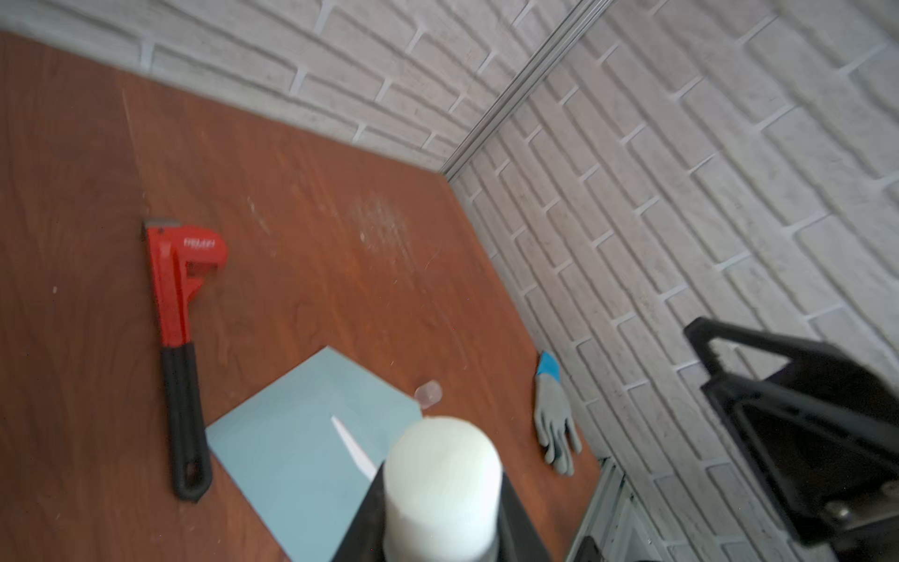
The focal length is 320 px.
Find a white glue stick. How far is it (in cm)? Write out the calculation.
Pixel: (443, 481)
Edge pixels: (384, 488), (501, 490)
Size in pixels = √((501 − 384)² + (490 − 488)²) = 117 px
True size ≈ 2.4 cm
Depth = focal length × true size ÷ size in pixels = 320 × 2.4 ÷ 117 = 6.6 cm
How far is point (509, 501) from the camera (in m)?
0.070
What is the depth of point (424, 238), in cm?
60.1
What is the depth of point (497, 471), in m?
0.067
